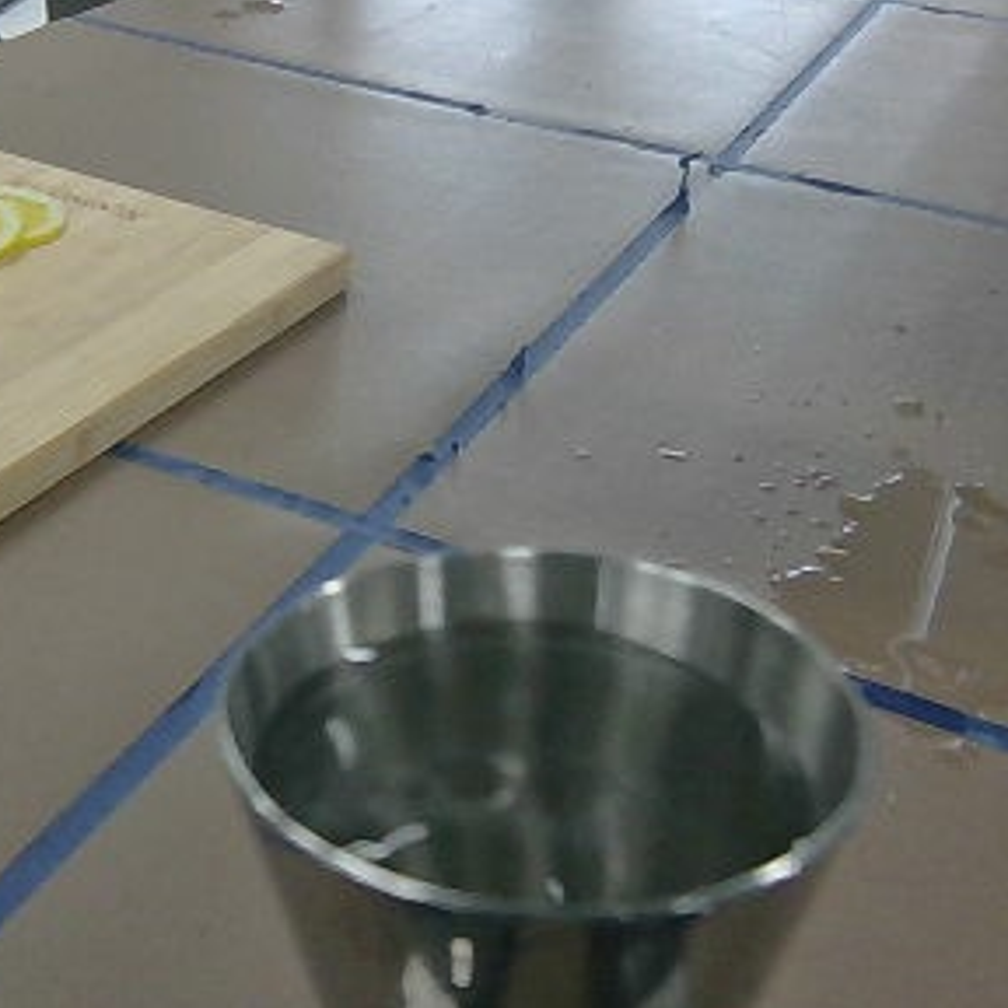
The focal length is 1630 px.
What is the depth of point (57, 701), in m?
0.419
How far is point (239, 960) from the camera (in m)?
0.350
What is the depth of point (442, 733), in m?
0.138
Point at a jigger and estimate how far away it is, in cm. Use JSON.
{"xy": [547, 782], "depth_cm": 13.8}
